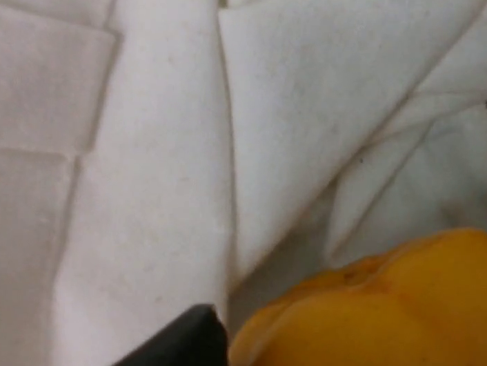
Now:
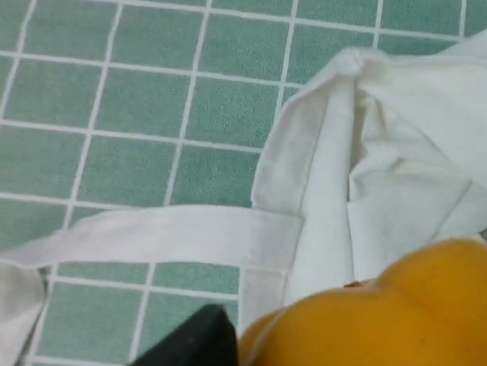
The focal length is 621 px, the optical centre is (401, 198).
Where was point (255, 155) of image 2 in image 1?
out of view
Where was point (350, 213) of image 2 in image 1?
[228, 33]
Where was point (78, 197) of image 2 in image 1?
out of view
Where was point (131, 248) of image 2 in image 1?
out of view
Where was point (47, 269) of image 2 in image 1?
out of view
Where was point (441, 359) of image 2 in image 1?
moved
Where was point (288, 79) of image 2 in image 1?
out of view
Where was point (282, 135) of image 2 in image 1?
out of view
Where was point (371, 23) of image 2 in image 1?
out of view
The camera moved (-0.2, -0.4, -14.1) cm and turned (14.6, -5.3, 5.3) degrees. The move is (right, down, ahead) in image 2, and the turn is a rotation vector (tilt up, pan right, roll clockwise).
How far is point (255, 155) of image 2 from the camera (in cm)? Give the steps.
In image 1: out of view, so can't triangulate
Depth by eye ~ 32.6 cm
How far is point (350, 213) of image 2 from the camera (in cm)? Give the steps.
In image 1: (228, 33)
Lens distortion: small
Corrected for the turn = (228, 33) rotated by (-14.6, 5.3, -5.3) degrees = (286, 210)
Disparity in x = 286 - 350 = -64 px
Pixels from centre = 286 - 401 = -115 px
Depth = (focal length * move right - pixels from centre * move ahead) / disparity = (621 * (-0.2) - (-115) * (-14.1)) / (-64) = (-124.2 - 1621.5) / (-64) = -1745.7 / (-64) = 27.3 cm
